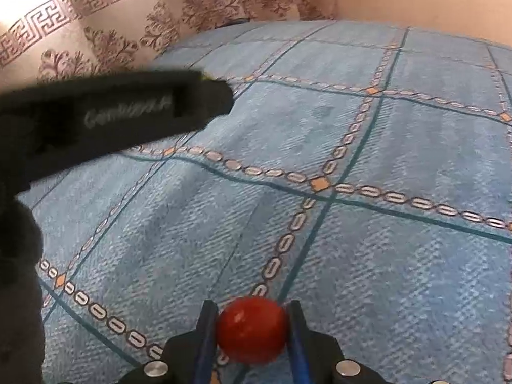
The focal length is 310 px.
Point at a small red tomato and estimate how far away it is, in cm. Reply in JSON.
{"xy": [253, 327], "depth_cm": 10.6}
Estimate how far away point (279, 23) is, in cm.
45.1
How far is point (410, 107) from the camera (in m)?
0.215
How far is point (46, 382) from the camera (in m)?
0.136
